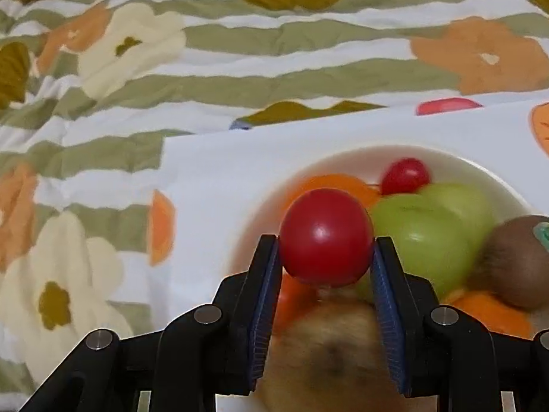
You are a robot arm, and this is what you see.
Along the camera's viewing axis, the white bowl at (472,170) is 22.4 cm out.
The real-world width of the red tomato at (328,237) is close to 3.0 cm.
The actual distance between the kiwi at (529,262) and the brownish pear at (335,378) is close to 9.8 cm.
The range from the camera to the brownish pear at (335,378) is 12.4 cm.
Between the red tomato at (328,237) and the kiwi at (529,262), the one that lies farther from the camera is the kiwi.
